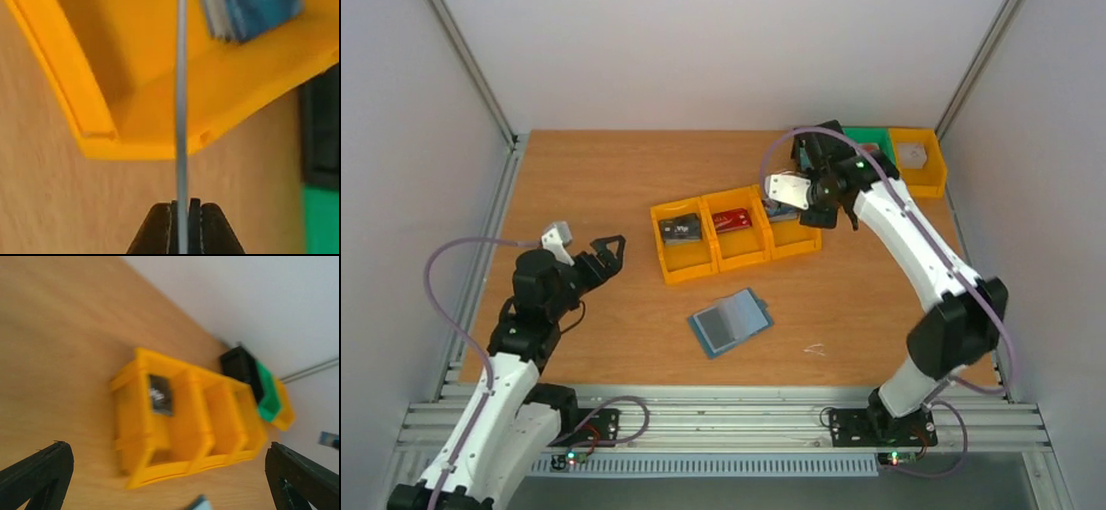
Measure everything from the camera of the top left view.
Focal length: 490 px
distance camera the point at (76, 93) 25.7 centimetres
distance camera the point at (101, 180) 32.5 centimetres
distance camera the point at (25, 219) 31.3 centimetres
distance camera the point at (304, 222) 38.2 centimetres
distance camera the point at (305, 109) 33.0 centimetres
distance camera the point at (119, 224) 34.2 centimetres
